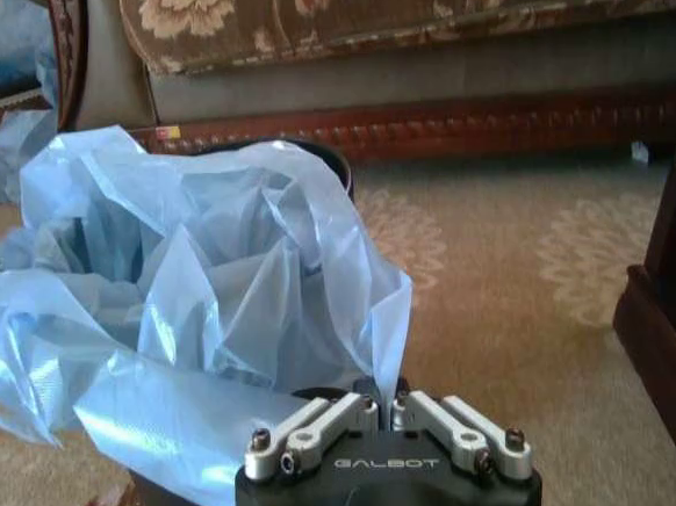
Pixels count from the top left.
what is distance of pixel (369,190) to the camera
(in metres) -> 0.903 m
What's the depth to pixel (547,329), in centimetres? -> 52.2 cm
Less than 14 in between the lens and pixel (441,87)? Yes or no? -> no
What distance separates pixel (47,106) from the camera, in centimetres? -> 129.4 cm
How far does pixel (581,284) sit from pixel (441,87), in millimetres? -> 377 mm
